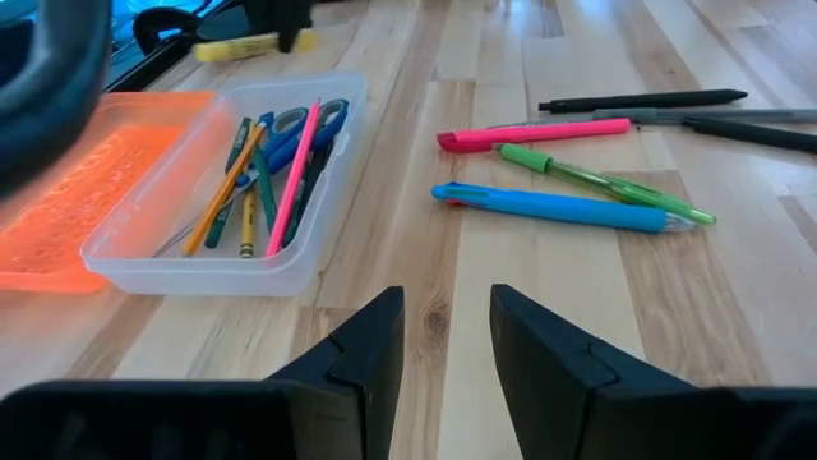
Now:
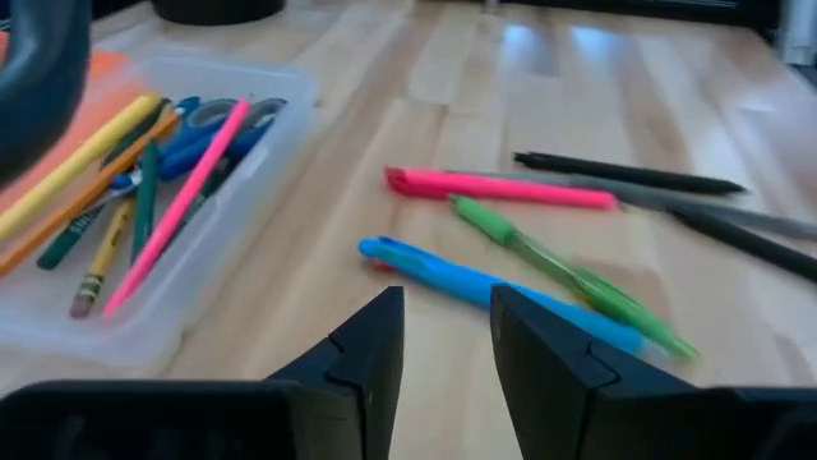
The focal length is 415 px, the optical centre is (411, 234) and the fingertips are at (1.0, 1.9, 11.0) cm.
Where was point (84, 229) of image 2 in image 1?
[226, 217]
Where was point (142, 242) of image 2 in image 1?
[273, 217]
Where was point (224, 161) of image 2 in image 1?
[310, 153]
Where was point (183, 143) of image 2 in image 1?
[275, 146]
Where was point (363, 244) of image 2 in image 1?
[434, 190]
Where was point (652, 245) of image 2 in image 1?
[668, 151]
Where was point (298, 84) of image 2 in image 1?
[354, 85]
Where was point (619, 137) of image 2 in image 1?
[628, 73]
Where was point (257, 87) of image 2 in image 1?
[318, 94]
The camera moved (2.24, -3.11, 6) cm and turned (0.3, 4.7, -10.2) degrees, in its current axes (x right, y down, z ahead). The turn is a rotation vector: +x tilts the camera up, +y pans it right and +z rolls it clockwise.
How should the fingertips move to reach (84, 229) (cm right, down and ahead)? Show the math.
Same point in image 1: (226, 217)
Lens distortion: small
Without the rotation = (226, 217) rotated by (-0.3, -4.7, 10.2) degrees = (190, 182)
Shift in x = 190 - 84 = 106 px
Pixels from centre = 190 - 411 = -221 px
Depth = (focal length × move right - pixels from centre × move ahead) / shift = (415 × 2.24 - (-221) × 6) / 106 = (929.6 - (-1326)) / 106 = 2255.6 / 106 = 21.3 cm
Right of the camera ≈ -17.0 cm
Down from the camera ≈ -0.3 cm
Offset = (right, down, depth) - fingertips = (-17.0, -0.3, 21.3) - (1.0, 1.9, 11.0) = (-18.0, -2.2, 10.3) cm
Between the fingers? no
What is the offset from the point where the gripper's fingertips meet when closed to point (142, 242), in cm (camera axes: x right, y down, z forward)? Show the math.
Same point in image 1: (273, 217)
Lens distortion: small
Without the rotation = (273, 217) rotated by (-0.3, -4.7, 10.2) degrees = (240, 191)
Shift in x = 240 - 142 = 98 px
Pixels from centre = 240 - 411 = -171 px
Depth = (focal length × move right - pixels from centre × move ahead) / shift = (415 × 2.24 - (-171) × 6) / 98 = (929.6 - (-1026)) / 98 = 1955.6 / 98 = 20.0 cm
Right of the camera = (x - centre x) × depth / focal length = (142 - 411) × 20.0 / 415 = -13.0 cm
Down from the camera = (y - centre y) × depth / focal length = (242 - 234) × 20.0 / 415 = 0.4 cm
Offset = (right, down, depth) - fingertips = (-13.0, 0.4, 20.0) - (1.0, 1.9, 11.0) = (-14.0, -1.5, 9.0) cm
Between the fingers? no
